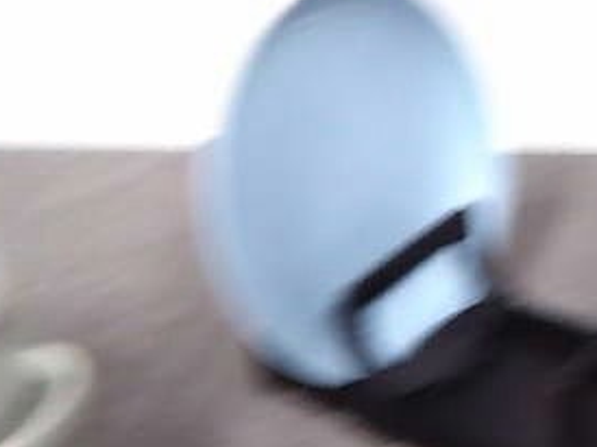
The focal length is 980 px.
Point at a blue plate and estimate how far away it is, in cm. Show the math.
Pixel: (347, 168)
Opposite edges: (283, 16), (411, 357)
Apparent span = sqrt((411 - 283)^2 + (357 - 16)^2) = 364 px
Actual span ≈ 18.5 cm
Depth = focal length * actual span / apparent span = 980 * 18.5 / 364 = 49.8 cm
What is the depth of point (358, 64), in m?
0.511
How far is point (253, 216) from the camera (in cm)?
47.2
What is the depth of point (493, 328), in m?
0.536
